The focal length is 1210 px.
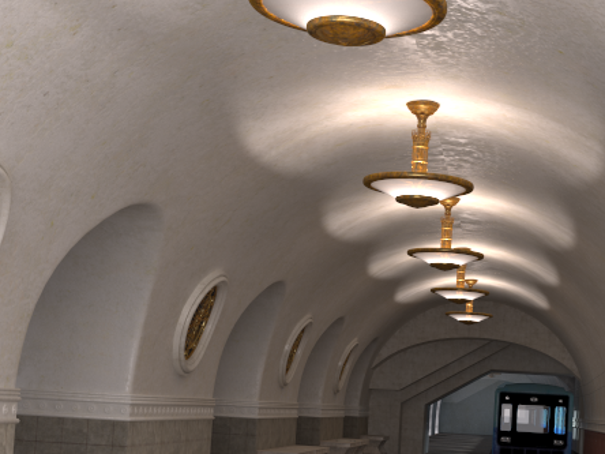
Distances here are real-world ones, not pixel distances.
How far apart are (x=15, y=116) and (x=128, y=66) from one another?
2.99 feet

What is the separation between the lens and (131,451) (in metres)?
11.9

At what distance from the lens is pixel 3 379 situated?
8.91m

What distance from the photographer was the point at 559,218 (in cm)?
1461

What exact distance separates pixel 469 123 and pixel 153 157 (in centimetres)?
332

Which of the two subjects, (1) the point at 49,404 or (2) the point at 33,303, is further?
(1) the point at 49,404

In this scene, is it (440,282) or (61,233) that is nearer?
(61,233)

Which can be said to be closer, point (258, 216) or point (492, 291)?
point (258, 216)

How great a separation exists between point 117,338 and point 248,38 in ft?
13.7

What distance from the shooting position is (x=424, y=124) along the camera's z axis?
36.1 feet

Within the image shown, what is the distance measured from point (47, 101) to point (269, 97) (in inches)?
104

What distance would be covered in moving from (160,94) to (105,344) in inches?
146

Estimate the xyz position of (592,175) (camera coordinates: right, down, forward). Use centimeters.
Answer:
(275, -50, 1137)

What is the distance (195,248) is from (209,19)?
4.41 meters

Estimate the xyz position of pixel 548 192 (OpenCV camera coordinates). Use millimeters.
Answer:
(2768, -390, 13486)

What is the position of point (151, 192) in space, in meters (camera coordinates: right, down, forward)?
(-1.24, -0.28, 10.34)

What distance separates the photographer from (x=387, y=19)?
607cm

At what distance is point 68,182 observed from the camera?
8866 millimetres

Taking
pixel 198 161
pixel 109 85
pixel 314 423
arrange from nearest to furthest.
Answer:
pixel 109 85 → pixel 198 161 → pixel 314 423

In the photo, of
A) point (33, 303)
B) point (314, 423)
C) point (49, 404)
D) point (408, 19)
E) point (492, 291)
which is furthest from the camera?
point (492, 291)

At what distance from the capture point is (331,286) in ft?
63.4

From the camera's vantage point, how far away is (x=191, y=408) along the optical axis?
13983 millimetres

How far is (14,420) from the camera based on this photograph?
29.7ft
